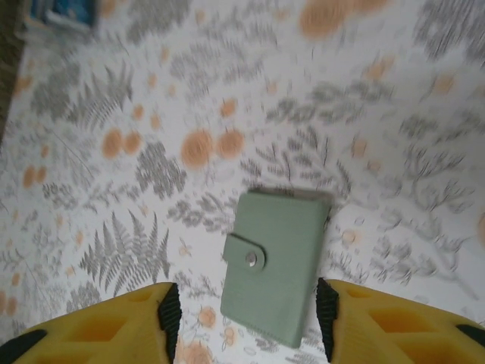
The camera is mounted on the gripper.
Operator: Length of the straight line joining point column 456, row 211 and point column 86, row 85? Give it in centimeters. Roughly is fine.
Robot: 49 cm
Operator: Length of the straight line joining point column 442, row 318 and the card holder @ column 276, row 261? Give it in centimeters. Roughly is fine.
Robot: 16 cm
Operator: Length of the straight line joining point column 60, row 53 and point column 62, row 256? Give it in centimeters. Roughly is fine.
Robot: 35 cm
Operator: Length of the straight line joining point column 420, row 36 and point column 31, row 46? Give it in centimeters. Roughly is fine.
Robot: 69 cm
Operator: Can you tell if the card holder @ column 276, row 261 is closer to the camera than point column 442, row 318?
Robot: no
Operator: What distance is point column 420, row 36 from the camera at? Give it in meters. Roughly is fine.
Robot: 0.22 m
